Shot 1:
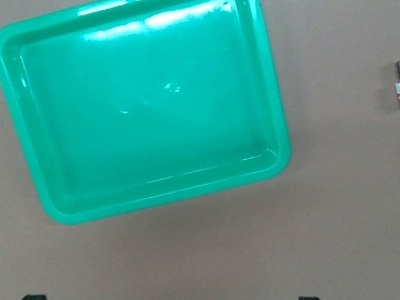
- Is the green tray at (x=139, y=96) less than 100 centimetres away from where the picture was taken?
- Yes
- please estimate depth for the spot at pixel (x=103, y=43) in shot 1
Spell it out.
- Fifty-four centimetres
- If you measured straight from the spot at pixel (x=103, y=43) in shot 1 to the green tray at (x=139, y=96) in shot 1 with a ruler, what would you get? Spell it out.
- Eight centimetres
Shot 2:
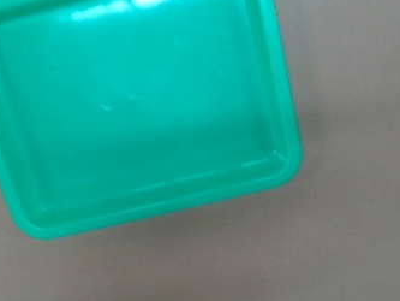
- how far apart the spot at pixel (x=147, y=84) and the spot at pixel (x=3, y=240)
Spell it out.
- Twenty-six centimetres
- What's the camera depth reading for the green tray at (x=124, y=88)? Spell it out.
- Fifty-two centimetres
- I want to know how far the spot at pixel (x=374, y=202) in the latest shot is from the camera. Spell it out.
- Fifty-six centimetres
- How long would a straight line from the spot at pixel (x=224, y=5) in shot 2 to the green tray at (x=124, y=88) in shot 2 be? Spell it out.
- Fourteen centimetres
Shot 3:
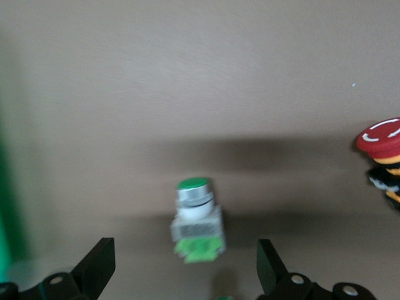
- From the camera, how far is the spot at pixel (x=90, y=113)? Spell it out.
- Twenty-one centimetres
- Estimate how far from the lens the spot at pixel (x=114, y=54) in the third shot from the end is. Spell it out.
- Fifty-four centimetres
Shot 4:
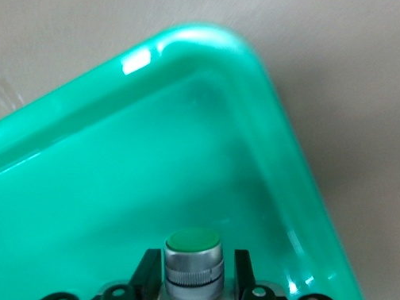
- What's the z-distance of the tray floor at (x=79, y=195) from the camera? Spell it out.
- Twenty-one centimetres
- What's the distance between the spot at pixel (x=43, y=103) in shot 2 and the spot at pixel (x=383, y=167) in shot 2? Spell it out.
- Forty centimetres
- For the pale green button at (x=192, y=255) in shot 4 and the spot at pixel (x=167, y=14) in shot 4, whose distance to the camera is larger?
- The spot at pixel (x=167, y=14) in shot 4
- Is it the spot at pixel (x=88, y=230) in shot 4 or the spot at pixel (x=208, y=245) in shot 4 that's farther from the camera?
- The spot at pixel (x=88, y=230) in shot 4
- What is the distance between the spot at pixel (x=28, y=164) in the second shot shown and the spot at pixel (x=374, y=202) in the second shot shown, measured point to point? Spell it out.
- Forty-one centimetres
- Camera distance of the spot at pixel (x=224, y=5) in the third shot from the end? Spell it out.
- Fifty centimetres
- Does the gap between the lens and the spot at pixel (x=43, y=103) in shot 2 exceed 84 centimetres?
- No
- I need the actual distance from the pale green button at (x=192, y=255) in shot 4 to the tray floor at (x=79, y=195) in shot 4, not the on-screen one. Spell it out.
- Twelve centimetres
